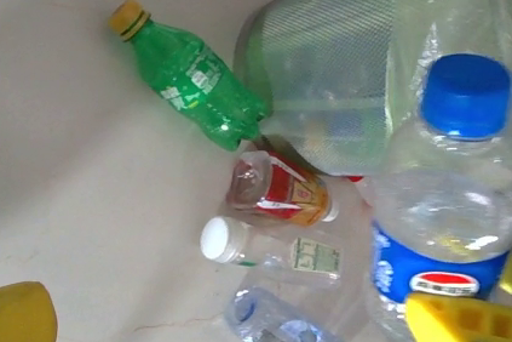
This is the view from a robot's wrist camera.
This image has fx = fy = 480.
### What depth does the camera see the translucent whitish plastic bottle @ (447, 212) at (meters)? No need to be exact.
The translucent whitish plastic bottle @ (447, 212) sits 0.19 m from the camera.

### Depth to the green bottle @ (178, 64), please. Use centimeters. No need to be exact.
Along the camera's viewing axis, the green bottle @ (178, 64) is 39 cm out.

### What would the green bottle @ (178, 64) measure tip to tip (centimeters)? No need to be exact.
Based on the photo, the length of the green bottle @ (178, 64) is estimated at 16 cm.

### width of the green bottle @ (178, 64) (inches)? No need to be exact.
The breadth of the green bottle @ (178, 64) is about 2 in.

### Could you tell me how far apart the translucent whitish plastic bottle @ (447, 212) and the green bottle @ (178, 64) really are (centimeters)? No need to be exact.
The actual distance between the translucent whitish plastic bottle @ (447, 212) and the green bottle @ (178, 64) is close to 26 cm.

